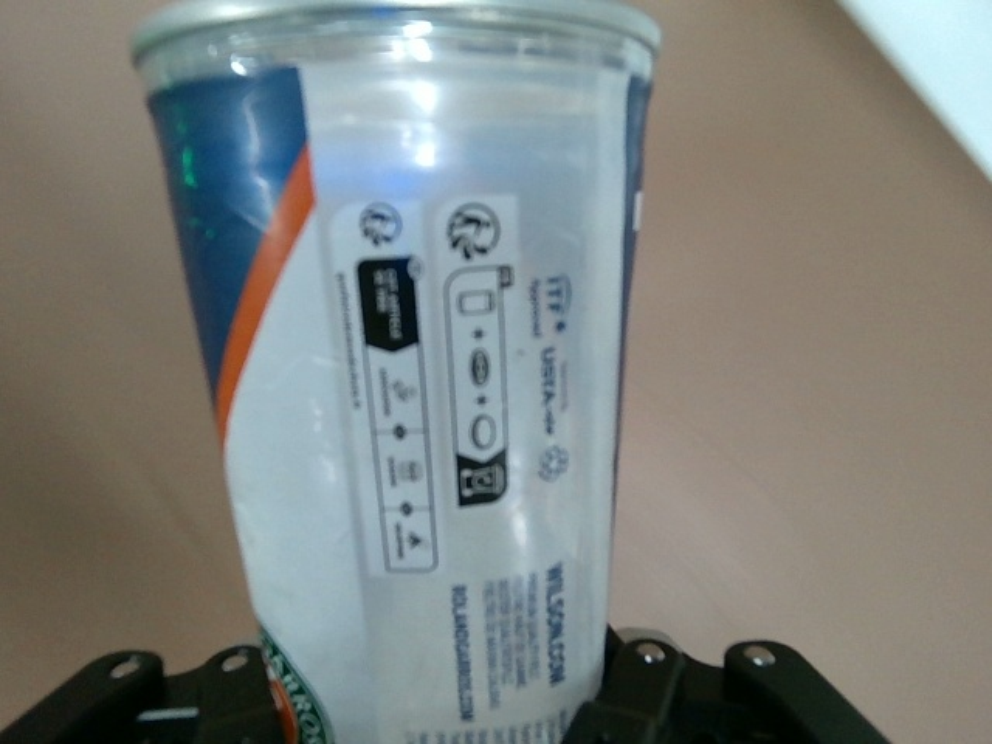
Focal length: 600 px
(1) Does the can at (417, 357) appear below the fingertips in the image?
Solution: no
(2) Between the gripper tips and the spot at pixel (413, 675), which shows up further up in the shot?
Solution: the gripper tips
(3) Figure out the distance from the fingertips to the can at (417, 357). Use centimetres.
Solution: 10.6 cm
